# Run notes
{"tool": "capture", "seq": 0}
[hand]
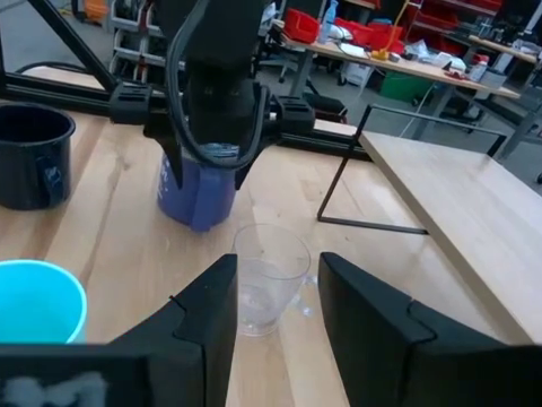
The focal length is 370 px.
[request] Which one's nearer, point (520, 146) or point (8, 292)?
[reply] point (8, 292)
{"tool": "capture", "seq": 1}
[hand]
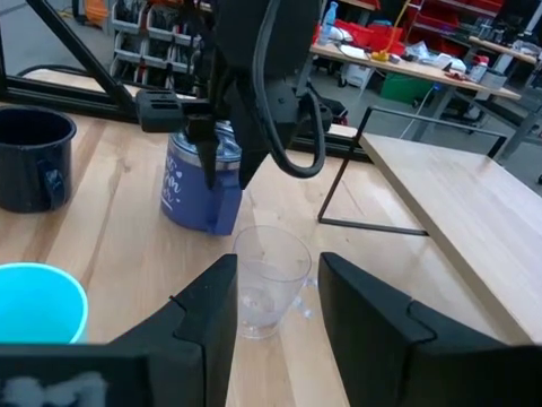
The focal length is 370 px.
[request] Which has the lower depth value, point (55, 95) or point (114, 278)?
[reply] point (114, 278)
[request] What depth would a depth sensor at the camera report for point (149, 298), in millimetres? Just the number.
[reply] 346
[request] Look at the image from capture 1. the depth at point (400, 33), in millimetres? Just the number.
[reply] 2486
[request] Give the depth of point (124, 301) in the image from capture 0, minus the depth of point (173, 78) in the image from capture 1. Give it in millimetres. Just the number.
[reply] -1795
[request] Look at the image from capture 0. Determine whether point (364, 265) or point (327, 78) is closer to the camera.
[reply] point (364, 265)
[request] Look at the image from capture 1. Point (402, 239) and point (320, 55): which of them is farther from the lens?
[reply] point (320, 55)
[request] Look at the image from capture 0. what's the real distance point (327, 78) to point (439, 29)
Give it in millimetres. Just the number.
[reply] 1308
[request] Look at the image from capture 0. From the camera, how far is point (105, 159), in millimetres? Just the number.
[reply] 508
